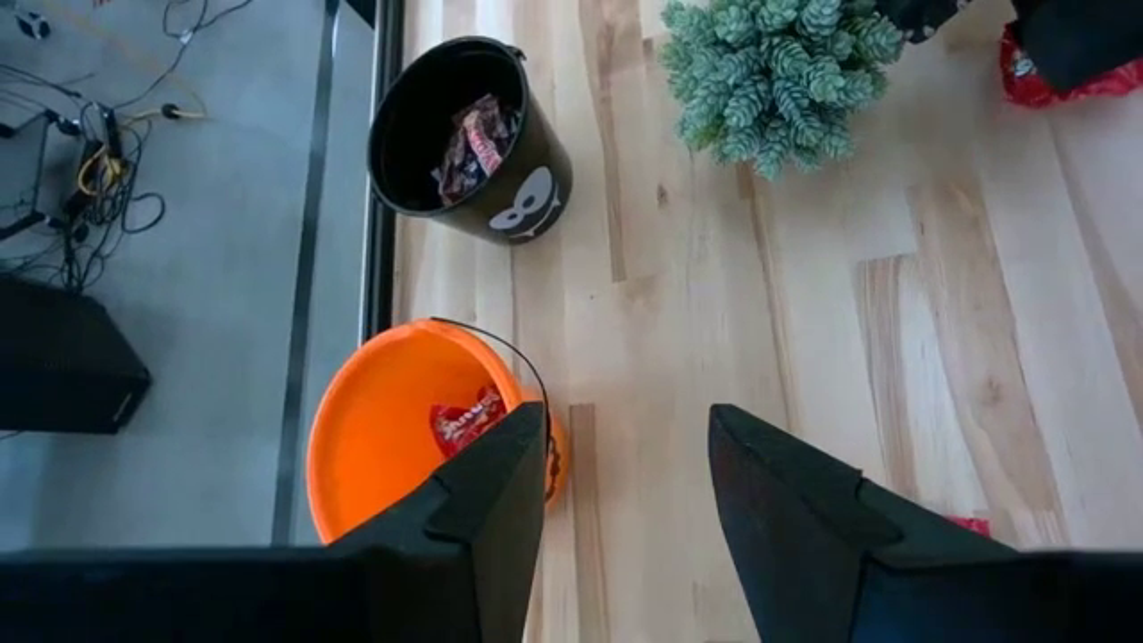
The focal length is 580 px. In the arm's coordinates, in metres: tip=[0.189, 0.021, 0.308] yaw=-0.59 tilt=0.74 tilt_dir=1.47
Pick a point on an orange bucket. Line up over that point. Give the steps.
Orange bucket: at (386, 445)
Spot straight below the gripper: (780, 478)
Gap right in the picture: about -0.267 m
Gap up in the picture: about 0.026 m
Picture right, in the arm's axes = (cos(yaw), sin(yaw)) = (cos(-0.59), sin(-0.59)) = (0.831, -0.556)
Picture up, in the arm's axes = (-sin(yaw), cos(yaw)) = (0.556, 0.831)
Move = gap right * picture right + gap up * picture up = -0.267 * (0.831, -0.556) + 0.026 * (0.556, 0.831) = (-0.207, 0.170) m
New position = tip + move = (0.189, 0.021) + (-0.207, 0.170) = (-0.018, 0.191) m
Length of the move = sqrt((-0.207)^2 + 0.170^2) = 0.268 m
Lined up already (within 0.02 m)? 0.268 >= 0.02, so no
